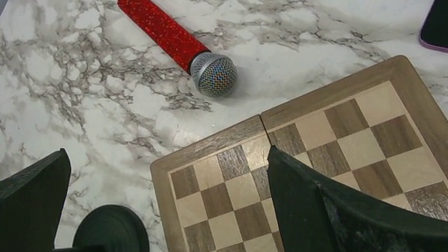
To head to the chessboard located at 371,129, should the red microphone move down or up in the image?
Down

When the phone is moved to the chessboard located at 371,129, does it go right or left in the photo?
Left

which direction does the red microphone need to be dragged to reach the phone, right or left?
Right

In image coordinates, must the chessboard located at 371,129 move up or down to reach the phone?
Up

